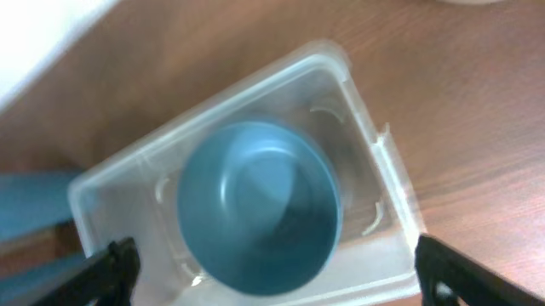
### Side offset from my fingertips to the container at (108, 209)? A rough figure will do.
left by 8 in

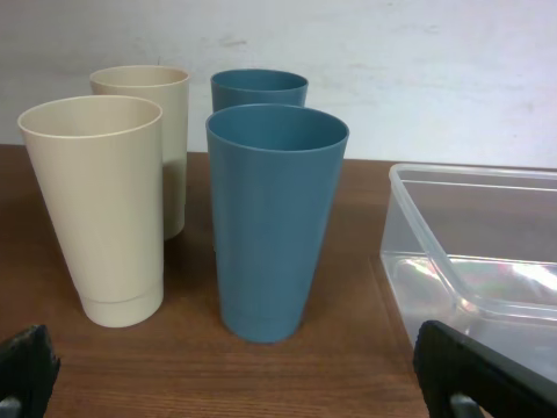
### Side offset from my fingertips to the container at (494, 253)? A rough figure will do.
right by 10 in

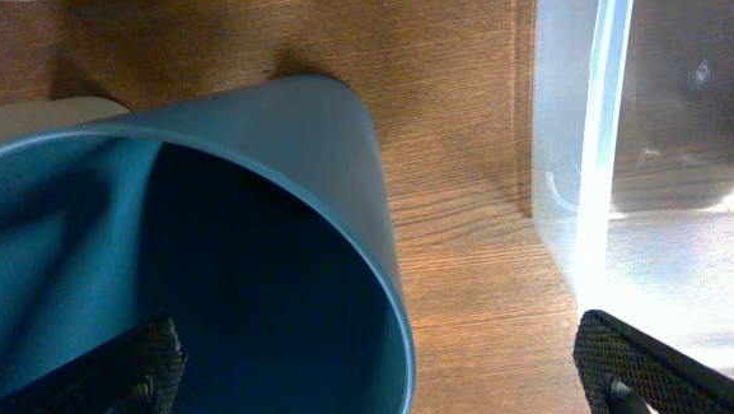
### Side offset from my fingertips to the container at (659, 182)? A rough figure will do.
right by 6 in

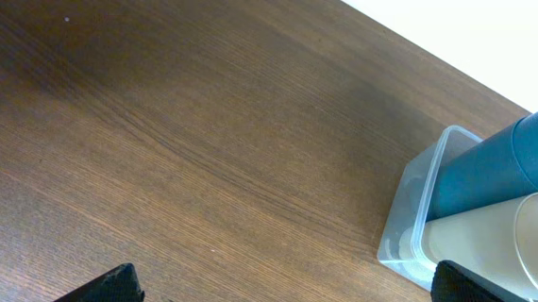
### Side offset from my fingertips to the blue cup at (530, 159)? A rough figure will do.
right by 8 in

